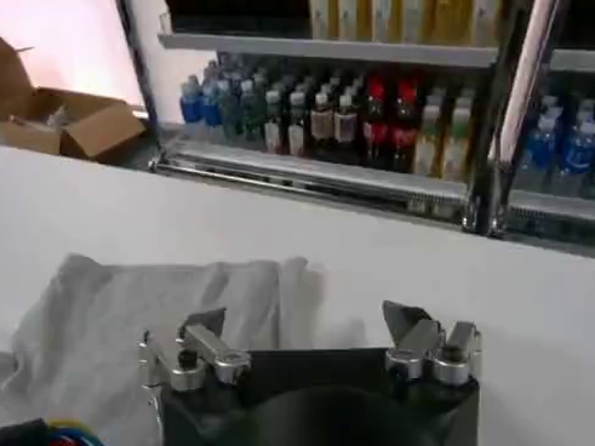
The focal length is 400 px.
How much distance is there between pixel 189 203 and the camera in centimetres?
34.4

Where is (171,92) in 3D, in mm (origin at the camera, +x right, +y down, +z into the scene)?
(-642, -660, 2045)

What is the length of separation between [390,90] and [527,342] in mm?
923

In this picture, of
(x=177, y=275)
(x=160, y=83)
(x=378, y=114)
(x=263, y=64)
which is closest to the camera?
(x=177, y=275)

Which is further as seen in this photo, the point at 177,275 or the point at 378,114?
the point at 378,114

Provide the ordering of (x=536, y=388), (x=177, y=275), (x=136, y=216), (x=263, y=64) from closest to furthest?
(x=536, y=388) → (x=177, y=275) → (x=136, y=216) → (x=263, y=64)

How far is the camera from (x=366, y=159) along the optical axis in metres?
1.113

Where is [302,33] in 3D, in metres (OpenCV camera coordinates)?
(0.012, -0.469, 1.001)

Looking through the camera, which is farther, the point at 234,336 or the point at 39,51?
the point at 39,51

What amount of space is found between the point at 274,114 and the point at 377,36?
35.1cm

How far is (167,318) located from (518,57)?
31.32 inches

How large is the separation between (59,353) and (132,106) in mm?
2213

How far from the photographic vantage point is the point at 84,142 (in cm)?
187.7

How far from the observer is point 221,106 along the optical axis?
1.182 metres

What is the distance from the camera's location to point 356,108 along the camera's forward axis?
3.469ft

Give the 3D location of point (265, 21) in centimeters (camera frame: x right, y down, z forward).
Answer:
(-8.2, -52.2, 104.6)

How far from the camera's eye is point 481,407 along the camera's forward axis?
0.625 feet

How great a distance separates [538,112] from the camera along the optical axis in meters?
0.920

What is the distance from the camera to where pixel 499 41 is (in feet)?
2.743

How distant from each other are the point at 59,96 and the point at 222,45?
166.6cm

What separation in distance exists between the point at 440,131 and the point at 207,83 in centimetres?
72.5

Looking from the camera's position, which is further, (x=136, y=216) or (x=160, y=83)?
(x=160, y=83)

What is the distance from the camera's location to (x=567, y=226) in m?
0.904
